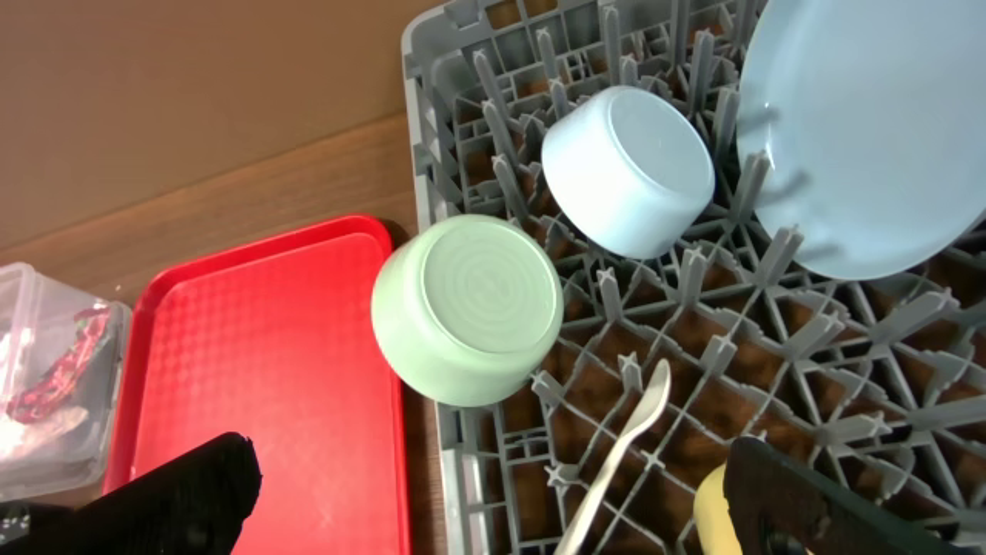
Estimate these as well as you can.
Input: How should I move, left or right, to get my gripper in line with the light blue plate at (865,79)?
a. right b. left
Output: a. right
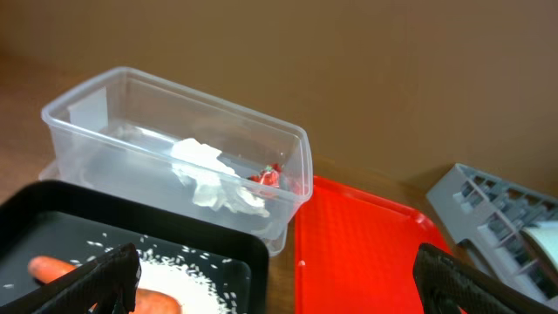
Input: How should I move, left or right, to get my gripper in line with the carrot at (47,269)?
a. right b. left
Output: b. left
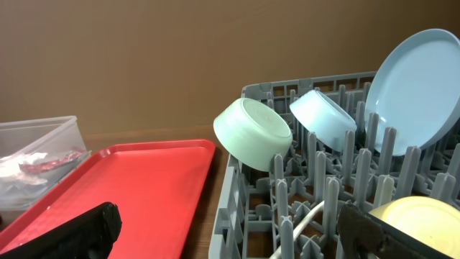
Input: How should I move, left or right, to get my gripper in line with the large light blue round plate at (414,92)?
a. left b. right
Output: b. right
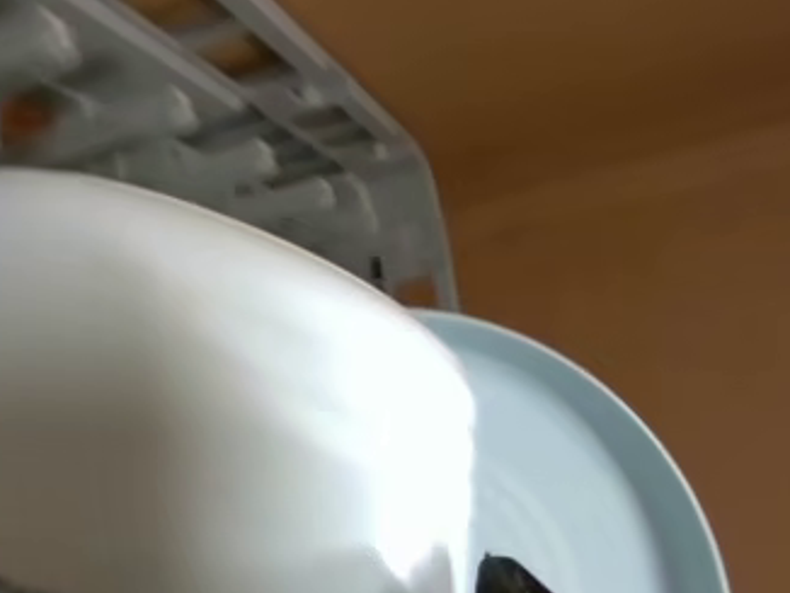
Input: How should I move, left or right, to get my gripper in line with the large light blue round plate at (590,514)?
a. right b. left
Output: a. right
